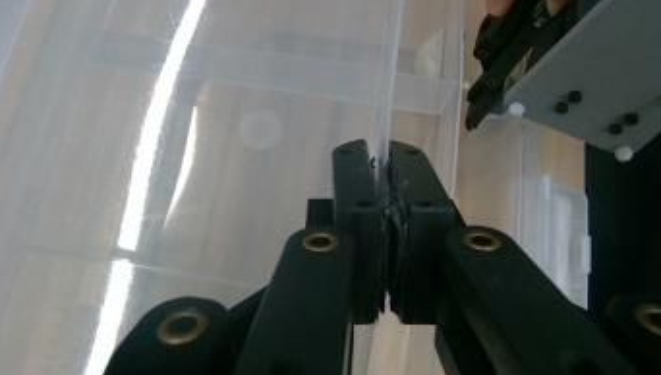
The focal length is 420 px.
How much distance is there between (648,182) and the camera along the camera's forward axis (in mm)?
320

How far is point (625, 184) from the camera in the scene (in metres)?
0.330

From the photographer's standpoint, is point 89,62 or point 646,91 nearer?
point 646,91

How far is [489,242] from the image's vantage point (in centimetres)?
7.9

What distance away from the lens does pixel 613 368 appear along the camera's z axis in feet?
0.160

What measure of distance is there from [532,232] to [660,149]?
222 mm

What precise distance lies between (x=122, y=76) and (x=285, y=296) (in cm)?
26.5

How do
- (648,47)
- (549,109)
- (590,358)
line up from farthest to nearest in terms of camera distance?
(549,109), (648,47), (590,358)

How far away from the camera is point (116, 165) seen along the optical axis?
0.267 m

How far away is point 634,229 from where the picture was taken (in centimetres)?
31.5

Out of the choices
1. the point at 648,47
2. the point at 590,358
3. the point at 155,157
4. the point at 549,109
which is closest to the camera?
the point at 590,358

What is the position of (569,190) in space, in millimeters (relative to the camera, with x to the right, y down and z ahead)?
(132, 2, 226)

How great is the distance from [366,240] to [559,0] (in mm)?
138

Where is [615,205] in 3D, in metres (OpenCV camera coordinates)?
(0.230, 0.015, 0.328)

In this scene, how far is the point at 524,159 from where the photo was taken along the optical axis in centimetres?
20.3

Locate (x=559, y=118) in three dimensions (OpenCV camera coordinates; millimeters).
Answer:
(86, -26, 154)

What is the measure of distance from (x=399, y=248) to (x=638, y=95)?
116 millimetres

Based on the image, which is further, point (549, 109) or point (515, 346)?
point (549, 109)

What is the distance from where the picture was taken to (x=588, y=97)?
14.6 cm

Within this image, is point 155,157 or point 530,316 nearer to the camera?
point 530,316

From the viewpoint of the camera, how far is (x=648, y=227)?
309 mm

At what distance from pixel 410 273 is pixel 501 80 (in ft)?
0.584
